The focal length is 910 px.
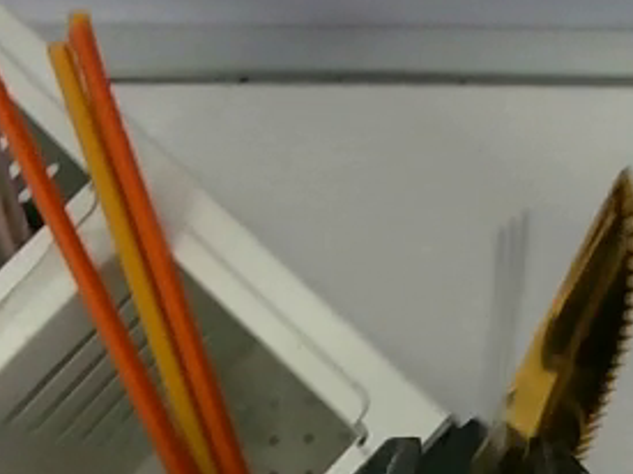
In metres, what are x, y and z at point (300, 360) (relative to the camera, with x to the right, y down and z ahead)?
(-0.003, 0.027, 0.203)

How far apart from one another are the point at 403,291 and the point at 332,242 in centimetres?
3.4

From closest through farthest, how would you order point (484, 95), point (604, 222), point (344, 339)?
point (604, 222), point (344, 339), point (484, 95)

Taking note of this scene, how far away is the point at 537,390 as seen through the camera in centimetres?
14.6

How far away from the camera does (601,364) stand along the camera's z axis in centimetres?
13.7

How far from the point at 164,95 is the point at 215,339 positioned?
128 millimetres

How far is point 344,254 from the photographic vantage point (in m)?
0.349

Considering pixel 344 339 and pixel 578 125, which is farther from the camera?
pixel 578 125

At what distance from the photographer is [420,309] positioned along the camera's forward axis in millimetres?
335

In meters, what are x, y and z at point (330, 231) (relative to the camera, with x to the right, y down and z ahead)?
(0.006, -0.002, 0.354)

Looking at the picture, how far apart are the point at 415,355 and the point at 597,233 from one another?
203mm

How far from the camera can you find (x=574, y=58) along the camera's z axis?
36.1 cm

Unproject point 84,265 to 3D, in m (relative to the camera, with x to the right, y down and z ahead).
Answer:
(-0.051, 0.007, 0.216)

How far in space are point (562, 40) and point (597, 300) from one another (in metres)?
0.258

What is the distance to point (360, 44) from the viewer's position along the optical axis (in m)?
0.388

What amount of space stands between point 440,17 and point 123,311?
0.207m

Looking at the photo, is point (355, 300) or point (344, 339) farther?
point (355, 300)

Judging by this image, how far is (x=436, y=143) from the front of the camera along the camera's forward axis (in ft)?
1.166

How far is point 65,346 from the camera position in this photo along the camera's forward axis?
0.231 meters

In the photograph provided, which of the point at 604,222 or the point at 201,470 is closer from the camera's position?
the point at 604,222

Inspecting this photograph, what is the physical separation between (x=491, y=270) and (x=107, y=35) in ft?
0.648

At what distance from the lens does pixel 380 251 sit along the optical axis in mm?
346

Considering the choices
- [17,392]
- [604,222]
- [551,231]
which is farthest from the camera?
[551,231]
